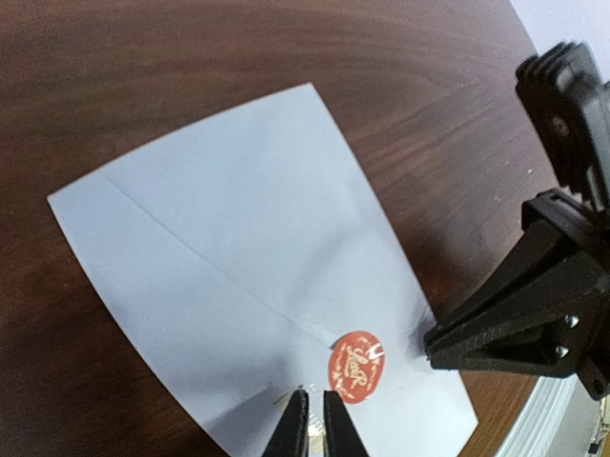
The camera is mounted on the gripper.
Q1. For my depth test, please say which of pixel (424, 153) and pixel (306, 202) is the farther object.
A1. pixel (424, 153)

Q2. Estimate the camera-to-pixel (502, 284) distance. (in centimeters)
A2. 11.8 cm

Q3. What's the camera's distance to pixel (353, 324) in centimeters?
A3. 12.5 cm

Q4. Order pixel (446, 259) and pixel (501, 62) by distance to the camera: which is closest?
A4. pixel (446, 259)

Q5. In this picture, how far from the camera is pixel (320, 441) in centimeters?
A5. 10.6 cm

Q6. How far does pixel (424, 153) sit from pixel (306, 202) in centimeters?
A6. 8.5 cm

